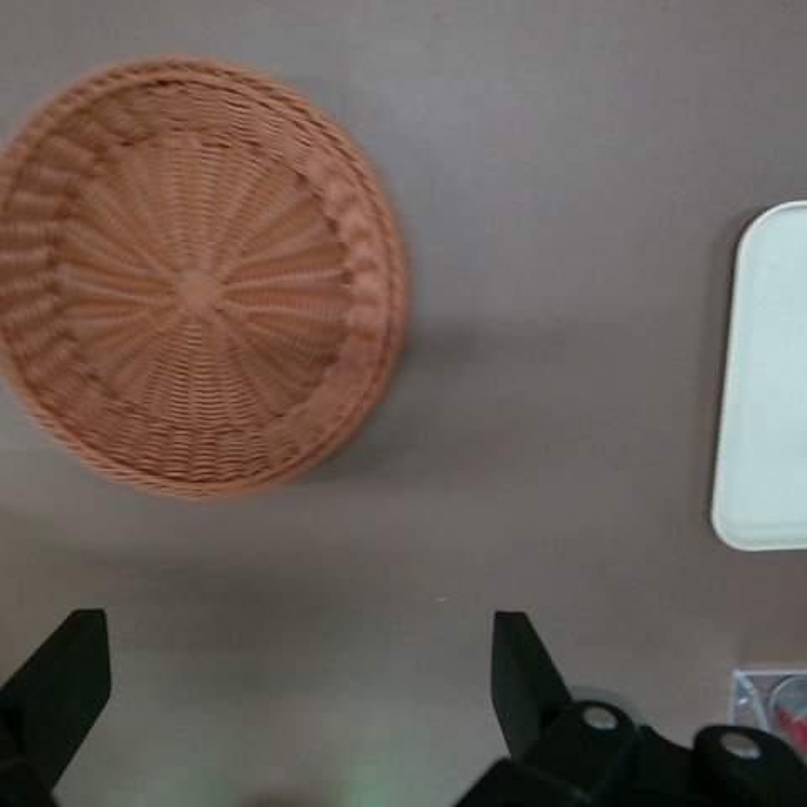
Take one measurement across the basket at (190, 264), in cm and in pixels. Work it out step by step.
Physical size ≈ 29.0 cm
Opposite edges: (189, 58), (189, 496)
Size in the image = 496 − 58 = 438 px
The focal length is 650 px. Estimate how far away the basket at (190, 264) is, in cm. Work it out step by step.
Depth = focal length × physical size ÷ size in the image = 650 × 29.0 ÷ 438 = 43.0 cm
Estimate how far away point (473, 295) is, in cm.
47.7
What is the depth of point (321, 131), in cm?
40.5
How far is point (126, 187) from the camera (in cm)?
46.2
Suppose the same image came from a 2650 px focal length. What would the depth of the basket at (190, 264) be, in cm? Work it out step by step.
Depth = focal length × physical size ÷ size in the image = 2650 × 29.0 ÷ 438 = 175.5 cm
